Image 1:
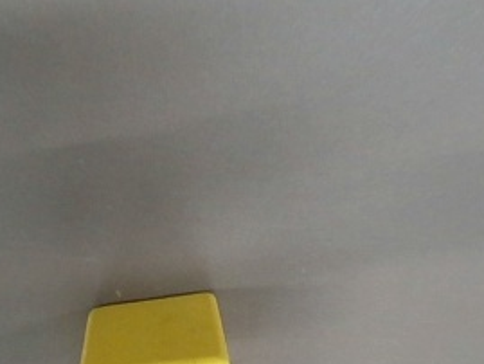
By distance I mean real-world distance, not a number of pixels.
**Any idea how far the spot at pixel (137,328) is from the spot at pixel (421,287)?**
4.5 inches

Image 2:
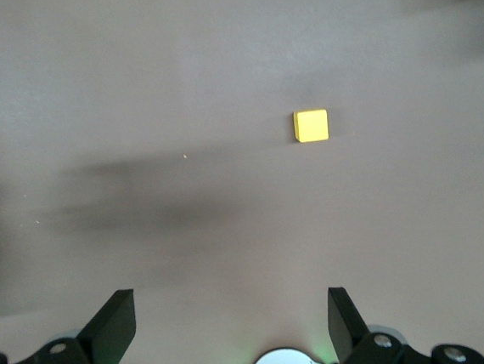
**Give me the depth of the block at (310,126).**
21.4 inches

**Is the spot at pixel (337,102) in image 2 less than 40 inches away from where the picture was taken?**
yes

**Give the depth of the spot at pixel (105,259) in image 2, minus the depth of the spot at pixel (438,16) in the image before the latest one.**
16.4 inches

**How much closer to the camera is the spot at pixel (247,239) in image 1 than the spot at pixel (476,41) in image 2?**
11.1 inches

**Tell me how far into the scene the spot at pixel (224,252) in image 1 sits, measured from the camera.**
10.6 inches

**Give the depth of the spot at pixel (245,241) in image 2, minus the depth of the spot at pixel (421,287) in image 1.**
14.7 inches

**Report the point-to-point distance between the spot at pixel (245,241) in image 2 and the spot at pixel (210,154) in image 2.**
7.3 inches

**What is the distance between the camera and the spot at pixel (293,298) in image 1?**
10.9 inches

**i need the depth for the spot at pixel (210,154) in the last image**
24.0 inches

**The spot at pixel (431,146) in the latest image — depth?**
23.7 inches

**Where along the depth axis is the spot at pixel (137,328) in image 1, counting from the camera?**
9.7 inches

